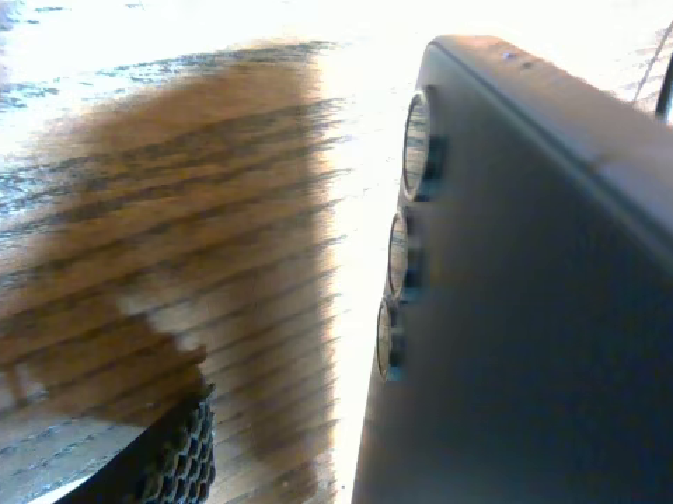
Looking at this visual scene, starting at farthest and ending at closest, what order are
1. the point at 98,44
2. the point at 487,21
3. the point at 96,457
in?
the point at 487,21
the point at 96,457
the point at 98,44

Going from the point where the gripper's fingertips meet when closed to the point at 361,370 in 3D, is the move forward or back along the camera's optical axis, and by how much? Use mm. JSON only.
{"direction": "forward", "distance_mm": 36}

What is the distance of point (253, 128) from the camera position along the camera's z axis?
0.079 meters

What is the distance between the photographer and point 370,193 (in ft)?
0.347

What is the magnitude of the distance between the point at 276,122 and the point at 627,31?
0.151 metres

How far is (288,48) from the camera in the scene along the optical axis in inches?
3.07

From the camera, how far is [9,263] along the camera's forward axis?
6.0 centimetres

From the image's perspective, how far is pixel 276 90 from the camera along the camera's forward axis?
0.079 meters

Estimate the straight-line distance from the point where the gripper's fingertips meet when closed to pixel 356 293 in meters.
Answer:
0.035

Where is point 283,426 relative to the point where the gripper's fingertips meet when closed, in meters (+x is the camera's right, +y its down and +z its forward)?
(-0.004, 0.011, 0.021)

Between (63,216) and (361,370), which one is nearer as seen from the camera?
(63,216)

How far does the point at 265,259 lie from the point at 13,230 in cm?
4.5

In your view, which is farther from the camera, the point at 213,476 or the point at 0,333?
the point at 213,476

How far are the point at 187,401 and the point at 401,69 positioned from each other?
0.263 feet

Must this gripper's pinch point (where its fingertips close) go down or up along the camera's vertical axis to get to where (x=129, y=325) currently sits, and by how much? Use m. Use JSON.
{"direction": "up", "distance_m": 0.021}

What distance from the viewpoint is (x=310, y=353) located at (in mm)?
112

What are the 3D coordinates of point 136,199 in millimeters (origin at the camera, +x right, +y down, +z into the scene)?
(-31, -8, 69)

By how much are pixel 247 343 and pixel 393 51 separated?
68 millimetres

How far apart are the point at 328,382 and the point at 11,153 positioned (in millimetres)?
91

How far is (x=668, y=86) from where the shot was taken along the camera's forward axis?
205 millimetres

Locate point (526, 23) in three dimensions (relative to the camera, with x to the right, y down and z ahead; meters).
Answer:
(0.050, -0.060, 0.124)

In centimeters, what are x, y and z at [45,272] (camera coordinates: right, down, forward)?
(-4.3, 0.3, 6.3)

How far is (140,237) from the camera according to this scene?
0.072 metres

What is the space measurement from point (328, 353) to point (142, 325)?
0.053 metres

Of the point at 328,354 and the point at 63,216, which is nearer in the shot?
the point at 63,216

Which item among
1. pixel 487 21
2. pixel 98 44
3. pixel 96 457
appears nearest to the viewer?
pixel 98 44

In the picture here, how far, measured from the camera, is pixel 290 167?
0.288 ft
